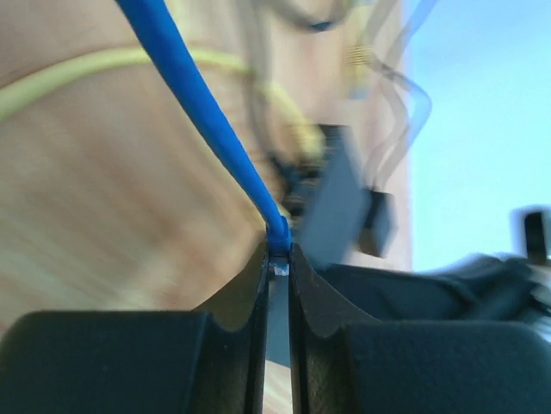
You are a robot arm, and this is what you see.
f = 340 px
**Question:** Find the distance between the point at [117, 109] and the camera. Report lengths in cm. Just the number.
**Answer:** 11.8

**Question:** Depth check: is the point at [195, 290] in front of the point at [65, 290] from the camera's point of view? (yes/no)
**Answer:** no

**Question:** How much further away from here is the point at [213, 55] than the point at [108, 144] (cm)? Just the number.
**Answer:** 3.5

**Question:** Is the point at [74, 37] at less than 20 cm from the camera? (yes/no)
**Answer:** yes

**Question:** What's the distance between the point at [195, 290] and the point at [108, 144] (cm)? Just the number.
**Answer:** 8.4

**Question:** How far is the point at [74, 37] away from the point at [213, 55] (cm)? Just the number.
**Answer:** 6.2

